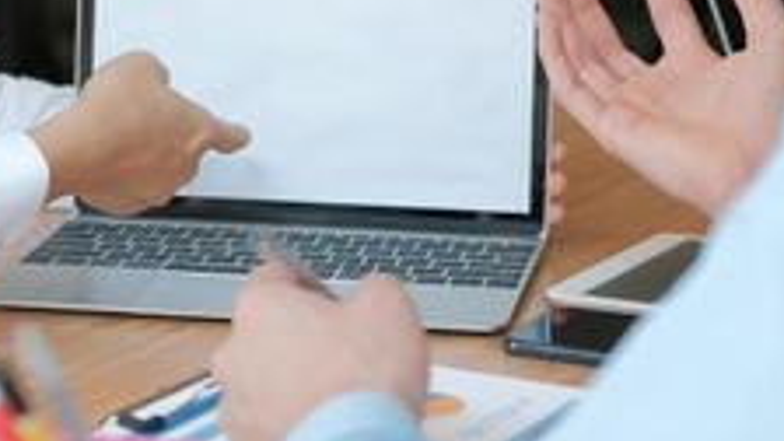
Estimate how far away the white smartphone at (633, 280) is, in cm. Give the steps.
Edges: (556, 308), (700, 237)
Physical size across the view ~ 11.0 cm
Size in pixels = sqrt((700 - 556)**2 + (308 - 237)**2) = 161 px
Focal length ~ 2400 px
Distance = focal length * physical size / size in pixels = 2400 * 11.0 / 161 = 164.0 cm
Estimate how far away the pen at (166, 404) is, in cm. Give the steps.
Edges: (114, 427), (215, 382)
Physical size across the view ~ 6.4 cm
Size in pixels = sqrt((215 - 114)**2 + (427 - 382)**2) = 111 px
Distance = focal length * physical size / size in pixels = 2400 * 6.4 / 111 = 138.4 cm
